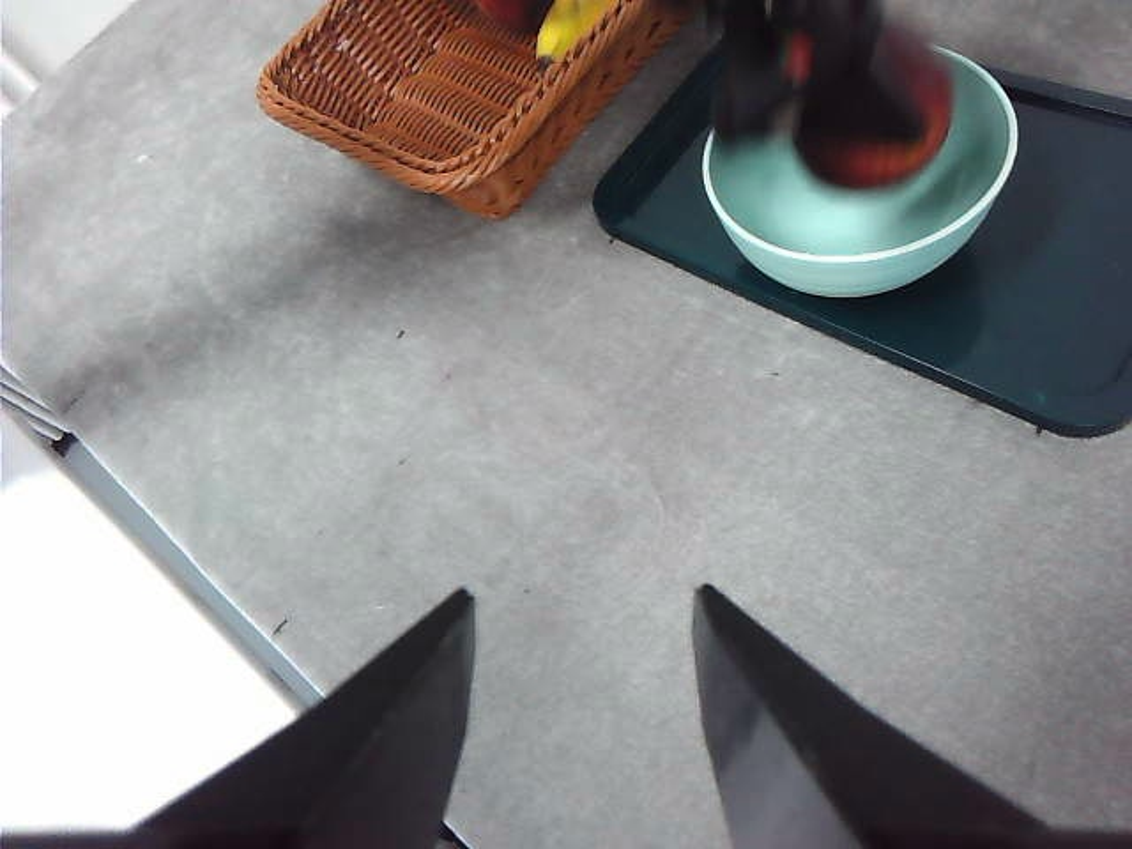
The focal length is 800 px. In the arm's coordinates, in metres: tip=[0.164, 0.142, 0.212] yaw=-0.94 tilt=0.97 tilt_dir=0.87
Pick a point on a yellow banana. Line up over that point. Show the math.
Yellow banana: at (559, 30)
Spot straight below the gripper: (755, 788)
Gap right in the picture ≈ -0.055 m
Gap up in the picture ≈ 0.359 m
Picture right, in the arm's axes = (cos(yaw), sin(yaw)) = (cos(-0.94), sin(-0.94)) = (0.590, -0.808)
Picture up, in the arm's axes = (-sin(yaw), cos(yaw)) = (0.808, 0.590)
Move = gap right · picture right + gap up · picture up = -0.055 · (0.590, -0.808) + 0.359 · (0.808, 0.590) = (0.258, 0.256) m
Target = tip + move = (0.164, 0.142) + (0.258, 0.256) = (0.422, 0.398) m
Distance to move = √(0.258² + 0.256²) = 0.363 m
Lined up before moving (within 0.02 m)? 0.363 ≥ 0.02, so no
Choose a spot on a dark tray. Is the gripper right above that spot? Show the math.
Dark tray: at (1019, 326)
Spot straight below the gripper: (755, 788)
Gap right in the picture ≈ 0.125 m
Gap up in the picture ≈ 0.168 m
Picture right, in the arm's axes = (cos(yaw), sin(yaw)) = (cos(-0.94), sin(-0.94)) = (0.590, -0.808)
Picture up, in the arm's axes = (-sin(yaw), cos(yaw)) = (0.808, 0.590)
Move = gap right · picture right + gap up · picture up = 0.125 · (0.590, -0.808) + 0.168 · (0.808, 0.590) = (0.209, -0.002) m
Target = tip + move = (0.164, 0.142) + (0.209, -0.002) = (0.373, 0.140) m
Distance to move = √(0.209² + (-0.002)²) = 0.209 m
Lined up (within 0.02 m)? 0.209 ≥ 0.02, so no
